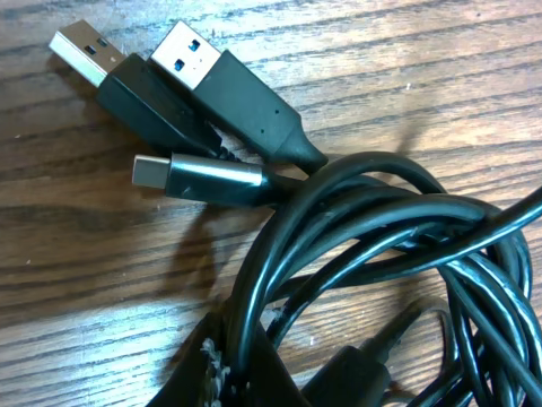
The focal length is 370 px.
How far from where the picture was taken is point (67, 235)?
0.292 feet

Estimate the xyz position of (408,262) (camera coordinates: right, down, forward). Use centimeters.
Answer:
(3.7, 1.6, 10.3)

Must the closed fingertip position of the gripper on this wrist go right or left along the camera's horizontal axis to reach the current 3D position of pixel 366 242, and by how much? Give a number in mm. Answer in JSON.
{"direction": "right", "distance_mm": 34}

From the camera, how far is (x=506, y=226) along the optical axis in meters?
0.096

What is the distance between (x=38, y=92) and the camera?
0.080m

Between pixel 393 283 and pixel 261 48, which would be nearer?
pixel 261 48

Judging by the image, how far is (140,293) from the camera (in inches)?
3.92

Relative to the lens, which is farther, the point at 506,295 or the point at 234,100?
the point at 506,295

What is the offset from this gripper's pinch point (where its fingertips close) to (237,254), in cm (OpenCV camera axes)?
(-0.1, -1.9, 1.3)

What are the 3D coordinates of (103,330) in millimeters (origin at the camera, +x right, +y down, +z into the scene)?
(-47, 35, 98)

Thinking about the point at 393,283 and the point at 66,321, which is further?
the point at 393,283

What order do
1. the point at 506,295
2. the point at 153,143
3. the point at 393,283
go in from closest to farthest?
the point at 153,143 < the point at 506,295 < the point at 393,283

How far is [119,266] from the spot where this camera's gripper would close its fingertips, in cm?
3.6

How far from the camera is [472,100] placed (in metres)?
0.128

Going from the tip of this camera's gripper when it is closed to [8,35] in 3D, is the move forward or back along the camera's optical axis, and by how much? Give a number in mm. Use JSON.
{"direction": "back", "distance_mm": 20}

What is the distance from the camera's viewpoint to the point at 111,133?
0.087 metres

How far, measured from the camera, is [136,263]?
9.7 centimetres

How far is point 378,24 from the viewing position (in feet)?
0.355

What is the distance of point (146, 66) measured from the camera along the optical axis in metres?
0.080

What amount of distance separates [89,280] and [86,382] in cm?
3.1

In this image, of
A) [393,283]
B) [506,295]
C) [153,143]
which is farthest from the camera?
[393,283]

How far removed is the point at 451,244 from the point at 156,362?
0.090 metres

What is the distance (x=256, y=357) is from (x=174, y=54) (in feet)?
0.216

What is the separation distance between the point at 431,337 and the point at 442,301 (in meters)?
0.017

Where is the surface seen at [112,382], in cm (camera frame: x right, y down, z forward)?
(-4.6, 5.2, 10.2)

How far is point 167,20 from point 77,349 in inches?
3.53

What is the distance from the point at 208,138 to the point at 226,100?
0.034 ft
